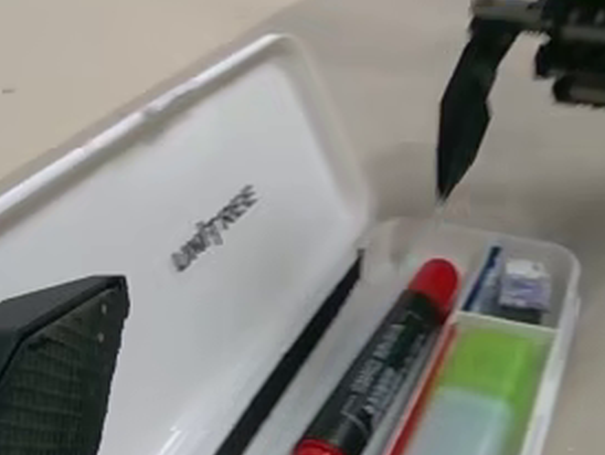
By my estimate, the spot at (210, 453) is 24.3 centimetres from the camera.
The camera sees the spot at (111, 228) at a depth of 23.2 centimetres.
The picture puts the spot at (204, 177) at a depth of 26.8 centimetres.
